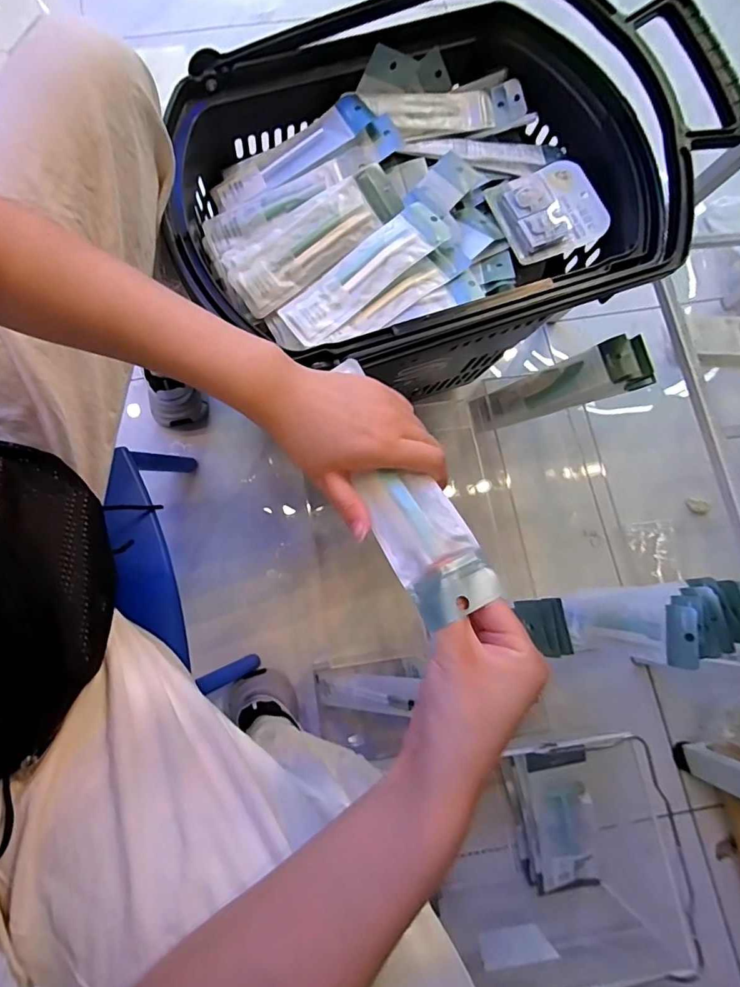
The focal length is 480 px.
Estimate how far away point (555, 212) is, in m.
0.509
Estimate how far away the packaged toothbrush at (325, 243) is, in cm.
49.6
